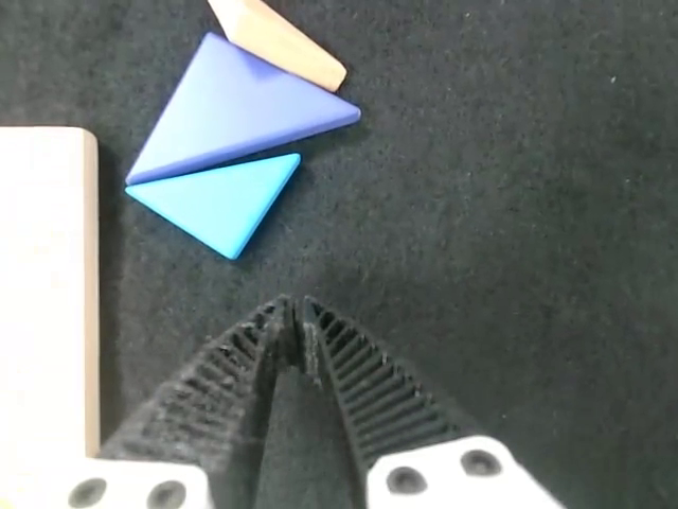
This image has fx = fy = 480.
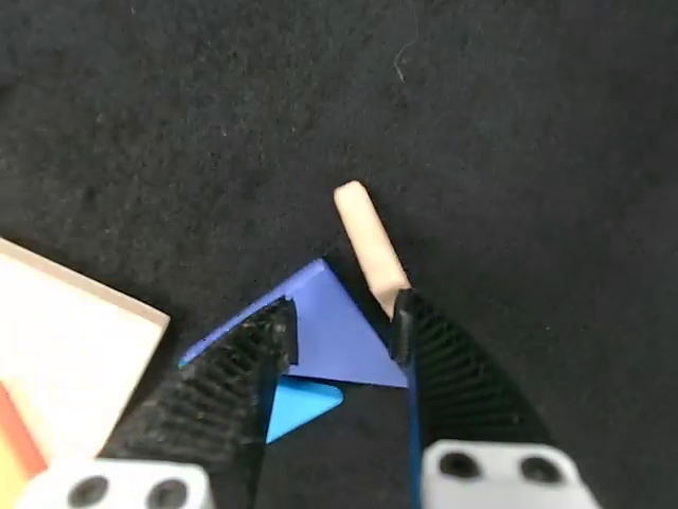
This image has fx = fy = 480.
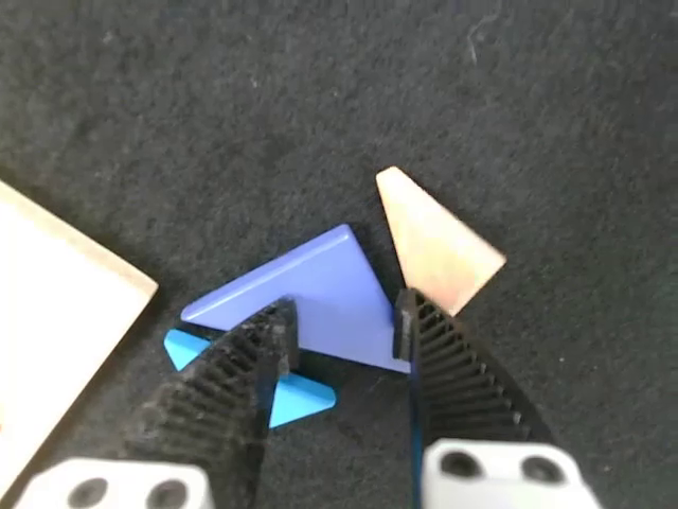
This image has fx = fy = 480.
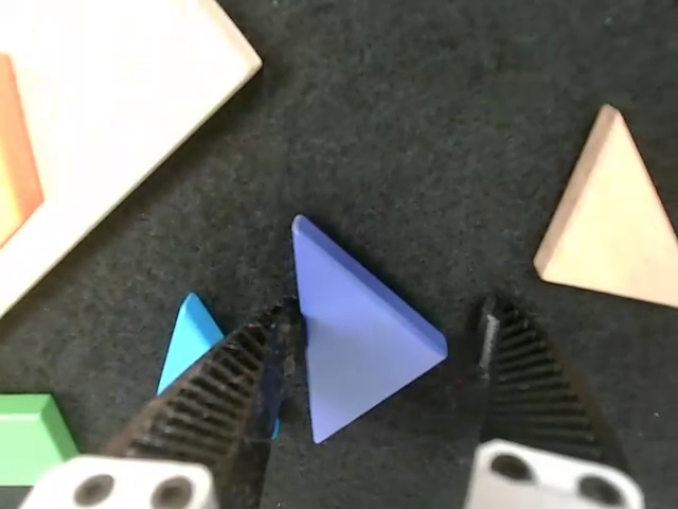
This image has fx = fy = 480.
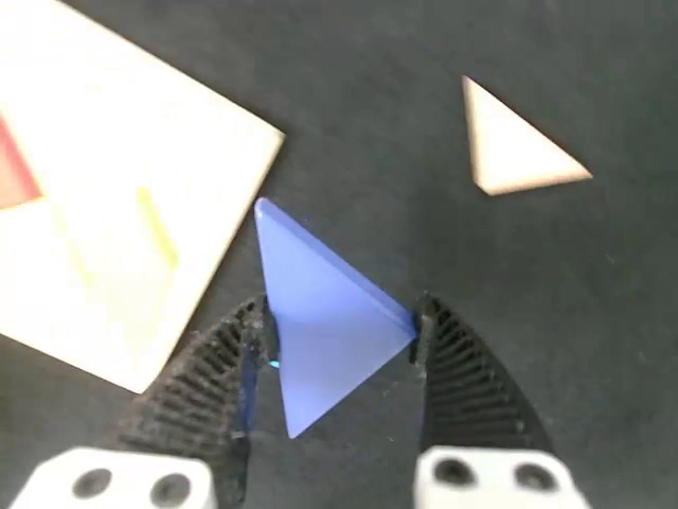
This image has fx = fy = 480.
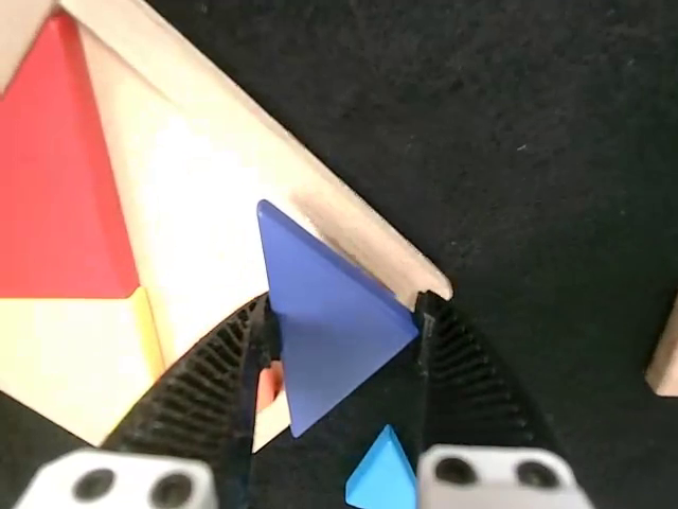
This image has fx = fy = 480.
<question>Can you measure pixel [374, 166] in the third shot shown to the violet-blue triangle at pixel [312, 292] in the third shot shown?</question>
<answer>It's about 36 millimeters.</answer>
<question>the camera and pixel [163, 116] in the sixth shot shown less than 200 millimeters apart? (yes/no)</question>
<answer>yes</answer>
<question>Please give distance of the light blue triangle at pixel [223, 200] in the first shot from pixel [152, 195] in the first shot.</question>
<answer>Just about 19 millimeters.</answer>
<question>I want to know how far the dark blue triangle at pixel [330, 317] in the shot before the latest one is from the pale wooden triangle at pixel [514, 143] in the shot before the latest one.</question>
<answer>I'd say 99 millimeters.</answer>
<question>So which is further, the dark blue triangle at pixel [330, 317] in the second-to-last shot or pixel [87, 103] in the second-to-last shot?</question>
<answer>Pixel [87, 103] in the second-to-last shot, by depth.</answer>
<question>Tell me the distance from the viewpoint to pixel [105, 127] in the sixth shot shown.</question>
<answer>Its depth is about 121 millimeters.</answer>
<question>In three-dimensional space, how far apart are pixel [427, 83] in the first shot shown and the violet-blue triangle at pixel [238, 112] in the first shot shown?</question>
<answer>The distance is about 58 millimeters.</answer>
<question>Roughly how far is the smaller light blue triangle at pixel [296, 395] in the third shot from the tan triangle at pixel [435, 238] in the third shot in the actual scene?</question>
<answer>The distance is about 57 millimeters.</answer>
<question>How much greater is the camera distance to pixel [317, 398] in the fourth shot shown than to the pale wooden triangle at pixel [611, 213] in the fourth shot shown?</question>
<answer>Around 31 millimeters deeper.</answer>
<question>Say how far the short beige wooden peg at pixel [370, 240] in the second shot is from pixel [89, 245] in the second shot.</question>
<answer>Just about 80 millimeters.</answer>
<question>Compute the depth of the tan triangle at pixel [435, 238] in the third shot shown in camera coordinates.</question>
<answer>I'd estimate 120 millimeters.</answer>
